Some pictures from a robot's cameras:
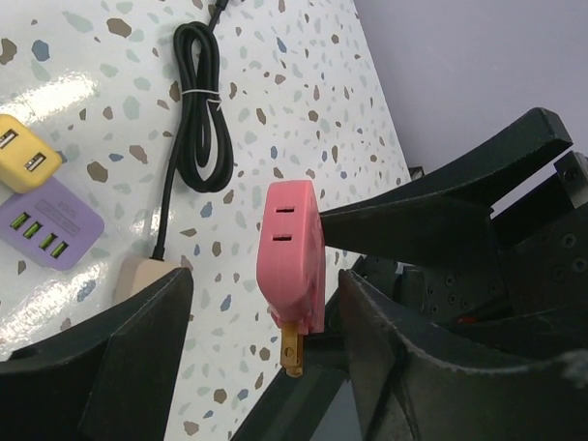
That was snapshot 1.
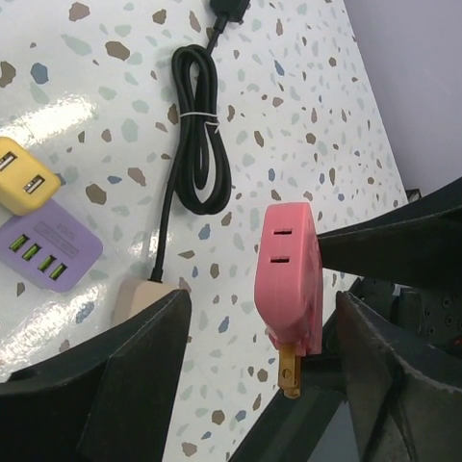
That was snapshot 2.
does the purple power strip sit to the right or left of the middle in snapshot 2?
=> left
